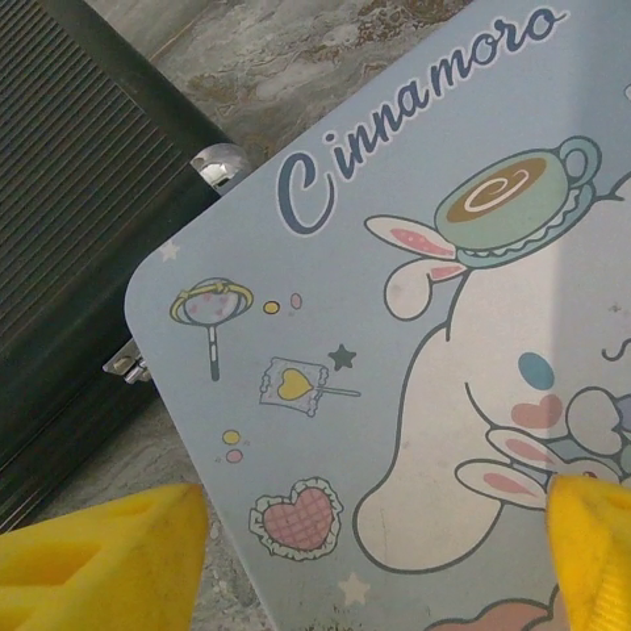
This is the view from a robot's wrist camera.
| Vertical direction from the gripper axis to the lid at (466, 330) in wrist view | Up. |
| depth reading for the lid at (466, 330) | 4.0 in. |
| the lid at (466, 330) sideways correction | Right by 0.7 in. |
